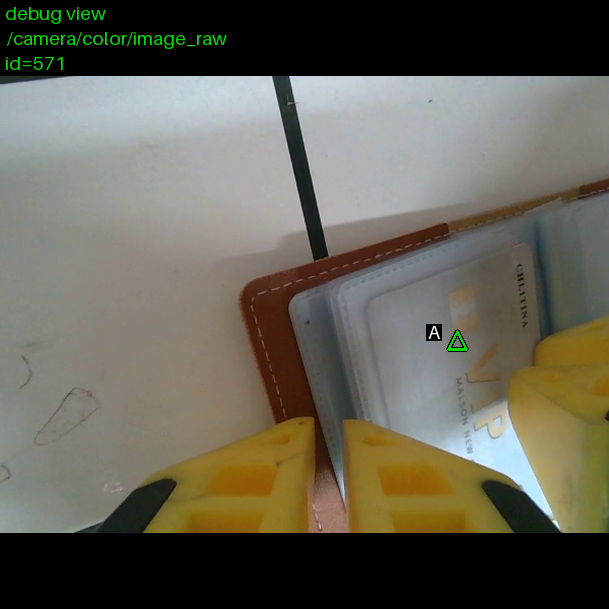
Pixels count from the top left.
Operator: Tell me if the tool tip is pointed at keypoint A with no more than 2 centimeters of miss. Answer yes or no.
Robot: no
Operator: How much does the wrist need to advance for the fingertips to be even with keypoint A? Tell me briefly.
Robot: 1.5 centimeters ahead.
